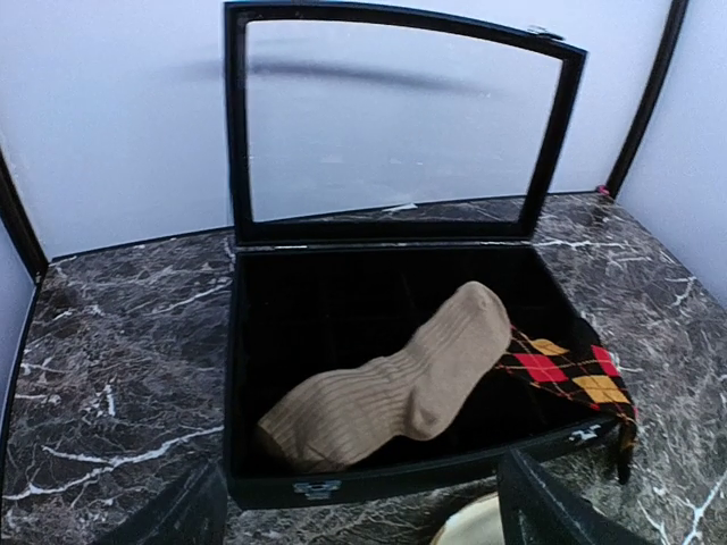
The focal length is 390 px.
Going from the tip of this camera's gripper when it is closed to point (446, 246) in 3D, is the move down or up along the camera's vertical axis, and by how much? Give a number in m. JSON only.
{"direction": "up", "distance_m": 0.083}

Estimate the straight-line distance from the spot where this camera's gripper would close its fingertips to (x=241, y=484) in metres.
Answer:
0.178

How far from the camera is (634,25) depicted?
0.511 m

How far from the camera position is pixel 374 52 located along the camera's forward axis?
15.27 inches

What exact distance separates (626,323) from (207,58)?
2.162 feet

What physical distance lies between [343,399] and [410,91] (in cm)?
35.7

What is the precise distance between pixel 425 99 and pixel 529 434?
1.296 ft

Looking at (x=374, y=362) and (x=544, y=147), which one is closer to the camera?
(x=374, y=362)

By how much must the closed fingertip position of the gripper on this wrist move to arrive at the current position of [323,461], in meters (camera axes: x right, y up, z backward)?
(-0.025, -0.088, -0.178)

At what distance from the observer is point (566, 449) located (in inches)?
11.79

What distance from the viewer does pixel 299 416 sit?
29.4 centimetres

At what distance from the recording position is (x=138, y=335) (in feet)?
1.279

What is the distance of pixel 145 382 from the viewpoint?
0.350 m

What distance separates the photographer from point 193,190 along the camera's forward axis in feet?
1.654

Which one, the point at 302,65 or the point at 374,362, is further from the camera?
the point at 302,65

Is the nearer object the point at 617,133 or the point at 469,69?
the point at 469,69

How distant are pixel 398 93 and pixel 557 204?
1.434 feet

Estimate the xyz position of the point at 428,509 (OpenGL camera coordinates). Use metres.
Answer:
(0.064, -0.200, -0.288)

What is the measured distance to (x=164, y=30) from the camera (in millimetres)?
351

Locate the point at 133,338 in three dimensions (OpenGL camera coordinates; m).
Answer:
(-0.246, -0.072, -0.385)

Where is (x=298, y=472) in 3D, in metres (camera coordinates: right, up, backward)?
(-0.043, -0.155, -0.275)

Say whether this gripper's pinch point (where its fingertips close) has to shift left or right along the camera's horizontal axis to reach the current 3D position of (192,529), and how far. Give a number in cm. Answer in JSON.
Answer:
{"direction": "left", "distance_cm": 3.8}

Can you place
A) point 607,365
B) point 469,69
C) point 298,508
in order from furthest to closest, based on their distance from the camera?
point 469,69, point 607,365, point 298,508

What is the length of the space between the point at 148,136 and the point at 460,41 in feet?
1.334

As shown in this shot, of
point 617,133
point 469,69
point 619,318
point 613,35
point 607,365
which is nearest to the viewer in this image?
point 607,365

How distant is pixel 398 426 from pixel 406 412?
0.52 inches

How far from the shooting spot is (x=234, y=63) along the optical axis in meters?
0.277
